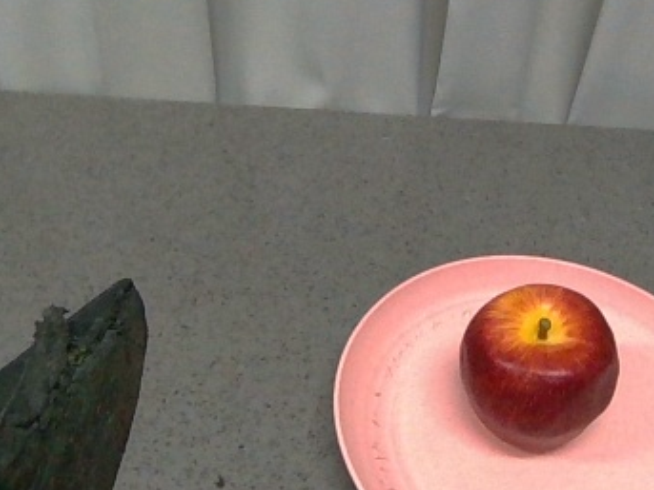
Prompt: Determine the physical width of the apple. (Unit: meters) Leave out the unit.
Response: 0.079

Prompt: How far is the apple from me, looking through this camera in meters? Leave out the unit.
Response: 0.371

